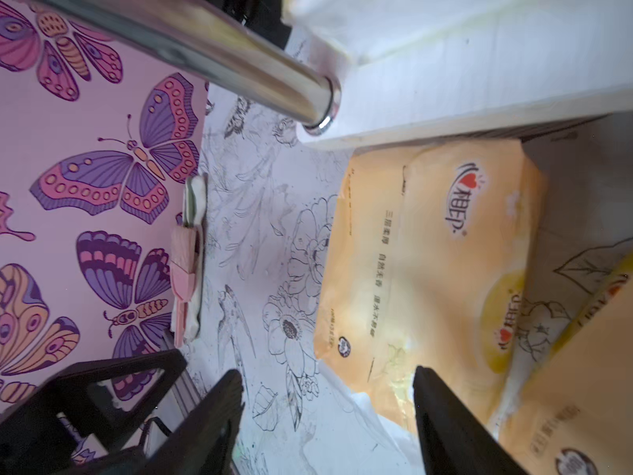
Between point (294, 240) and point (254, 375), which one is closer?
point (294, 240)

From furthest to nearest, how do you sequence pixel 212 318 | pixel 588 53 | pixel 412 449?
pixel 212 318 → pixel 412 449 → pixel 588 53

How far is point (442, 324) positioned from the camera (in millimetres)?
114

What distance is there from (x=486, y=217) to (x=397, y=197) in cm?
4.4

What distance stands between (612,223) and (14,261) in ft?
2.17

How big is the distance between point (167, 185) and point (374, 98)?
51.7 centimetres

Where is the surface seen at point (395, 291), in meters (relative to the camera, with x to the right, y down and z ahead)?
(0.040, 0.026, 0.134)

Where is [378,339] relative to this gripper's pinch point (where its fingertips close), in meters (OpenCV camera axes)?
(0.028, 0.001, 0.045)

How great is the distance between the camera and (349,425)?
7.89 inches

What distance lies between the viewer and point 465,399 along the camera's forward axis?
106mm

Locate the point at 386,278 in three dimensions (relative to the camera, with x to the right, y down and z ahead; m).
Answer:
(0.037, 0.020, 0.138)

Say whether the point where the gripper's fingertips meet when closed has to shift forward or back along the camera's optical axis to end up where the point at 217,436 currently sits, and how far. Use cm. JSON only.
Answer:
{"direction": "back", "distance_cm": 1.8}

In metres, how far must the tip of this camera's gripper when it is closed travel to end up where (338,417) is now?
0.14

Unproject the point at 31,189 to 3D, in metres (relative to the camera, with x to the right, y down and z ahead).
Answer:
(-0.428, -0.067, 0.420)

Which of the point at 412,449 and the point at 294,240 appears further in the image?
the point at 294,240

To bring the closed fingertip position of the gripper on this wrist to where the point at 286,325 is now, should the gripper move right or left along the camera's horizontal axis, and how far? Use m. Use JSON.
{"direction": "left", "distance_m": 0.034}

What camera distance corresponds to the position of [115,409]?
0.630ft

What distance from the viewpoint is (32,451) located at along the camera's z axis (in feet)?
0.51

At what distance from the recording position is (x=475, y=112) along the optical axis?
0.288ft

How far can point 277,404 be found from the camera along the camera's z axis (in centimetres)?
26.9

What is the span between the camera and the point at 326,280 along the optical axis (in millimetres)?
171

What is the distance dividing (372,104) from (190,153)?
515mm

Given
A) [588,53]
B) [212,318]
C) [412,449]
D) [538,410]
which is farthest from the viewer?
[212,318]

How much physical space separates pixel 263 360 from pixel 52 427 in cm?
16.1

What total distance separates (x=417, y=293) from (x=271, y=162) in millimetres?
231

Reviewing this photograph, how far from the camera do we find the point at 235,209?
1.203ft

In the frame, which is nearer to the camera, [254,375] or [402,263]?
[402,263]
